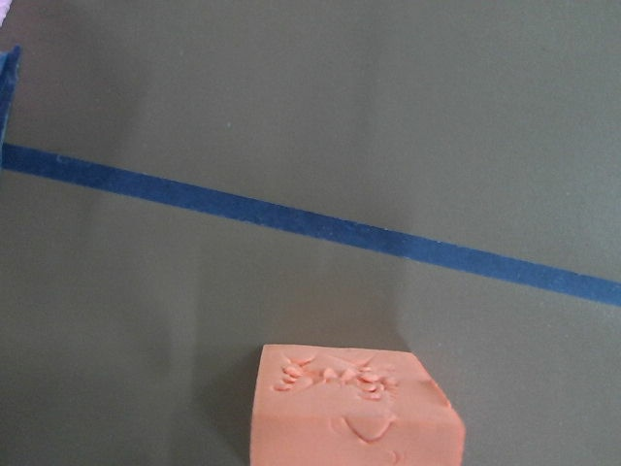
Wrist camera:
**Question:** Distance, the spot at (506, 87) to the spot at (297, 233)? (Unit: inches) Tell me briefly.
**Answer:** Roughly 4.0 inches in a straight line.

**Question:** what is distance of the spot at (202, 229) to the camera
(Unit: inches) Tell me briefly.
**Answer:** 6.9 inches from the camera.

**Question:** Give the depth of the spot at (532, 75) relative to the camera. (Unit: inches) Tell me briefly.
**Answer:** That's 7.0 inches.

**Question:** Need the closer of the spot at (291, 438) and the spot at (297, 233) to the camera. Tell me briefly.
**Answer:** The spot at (291, 438), I think.

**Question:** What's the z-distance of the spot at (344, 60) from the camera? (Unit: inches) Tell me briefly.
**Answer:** The spot at (344, 60) sits about 6.8 inches away.

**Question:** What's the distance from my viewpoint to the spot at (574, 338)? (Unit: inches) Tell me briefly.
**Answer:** Its depth is about 7.4 inches.

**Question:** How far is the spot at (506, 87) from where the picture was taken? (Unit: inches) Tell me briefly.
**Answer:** Maybe 7.0 inches.

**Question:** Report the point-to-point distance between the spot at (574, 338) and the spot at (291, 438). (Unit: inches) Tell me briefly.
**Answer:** 5.3 inches or so.

